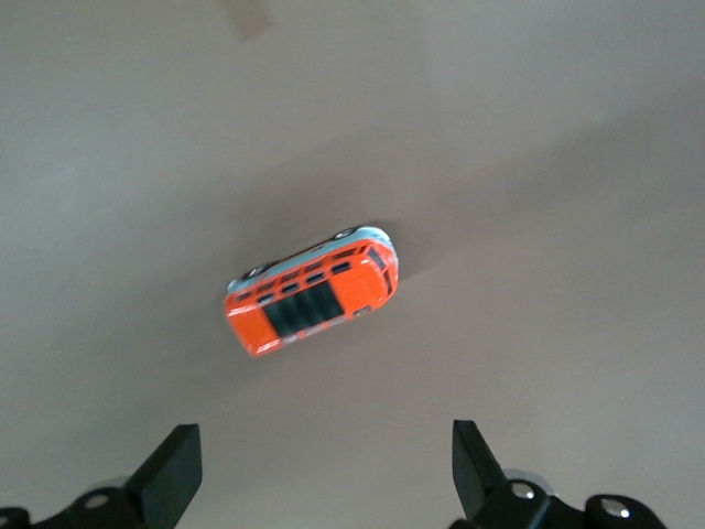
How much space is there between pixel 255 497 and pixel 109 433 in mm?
149

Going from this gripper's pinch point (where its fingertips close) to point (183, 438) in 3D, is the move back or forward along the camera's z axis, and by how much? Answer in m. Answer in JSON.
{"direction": "back", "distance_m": 0.027}

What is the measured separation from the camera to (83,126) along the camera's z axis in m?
0.286

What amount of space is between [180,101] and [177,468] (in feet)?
0.779

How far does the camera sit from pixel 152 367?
0.359m

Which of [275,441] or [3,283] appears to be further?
[275,441]

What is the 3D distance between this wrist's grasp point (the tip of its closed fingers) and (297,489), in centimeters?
29.7

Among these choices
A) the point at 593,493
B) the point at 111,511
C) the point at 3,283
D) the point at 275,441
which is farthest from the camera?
the point at 593,493

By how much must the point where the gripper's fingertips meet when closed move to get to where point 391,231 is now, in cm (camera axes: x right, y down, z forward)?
(3.7, -9.0, 15.5)

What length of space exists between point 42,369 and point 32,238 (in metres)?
0.118

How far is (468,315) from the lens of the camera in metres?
0.346

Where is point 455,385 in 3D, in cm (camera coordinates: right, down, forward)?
(8.7, 10.1, 37.1)

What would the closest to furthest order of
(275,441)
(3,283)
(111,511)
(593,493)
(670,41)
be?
(111,511), (670,41), (3,283), (275,441), (593,493)

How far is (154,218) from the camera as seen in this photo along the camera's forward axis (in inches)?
12.24

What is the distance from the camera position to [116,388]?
14.38 inches

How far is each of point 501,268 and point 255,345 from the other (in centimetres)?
19.4

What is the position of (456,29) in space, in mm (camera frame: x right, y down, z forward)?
(64, -152, 269)

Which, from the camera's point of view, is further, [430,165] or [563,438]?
[563,438]

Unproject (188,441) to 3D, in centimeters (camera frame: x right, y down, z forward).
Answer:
(-5.5, 5.7, 13.9)

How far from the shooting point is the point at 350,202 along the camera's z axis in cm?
31.0

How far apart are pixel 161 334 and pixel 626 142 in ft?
1.246

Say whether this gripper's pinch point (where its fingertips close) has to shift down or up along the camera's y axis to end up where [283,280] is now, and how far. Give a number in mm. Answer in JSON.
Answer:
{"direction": "up", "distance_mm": 55}

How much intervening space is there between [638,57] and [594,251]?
0.441 ft

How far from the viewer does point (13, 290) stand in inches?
12.96

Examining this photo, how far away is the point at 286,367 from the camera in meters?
0.361

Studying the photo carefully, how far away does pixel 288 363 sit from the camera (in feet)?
1.181

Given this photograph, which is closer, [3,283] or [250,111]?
[250,111]
